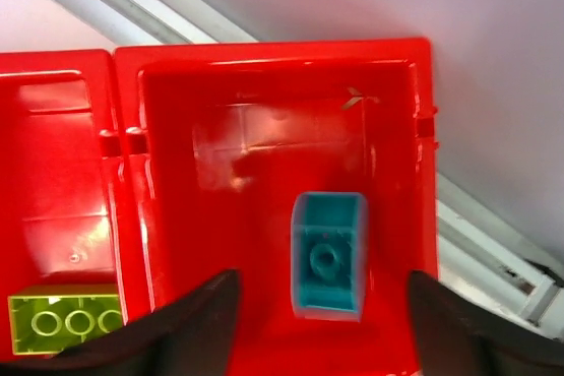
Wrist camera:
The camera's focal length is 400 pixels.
(1) In the photo, is the lime green lego at 55,318 right or left of the cyan plastic brick at 328,220?
Solution: Left
(2) Up or down in the image: which way must the cyan plastic brick at 328,220 move to reach the lime green lego at 55,318?
Solution: Down
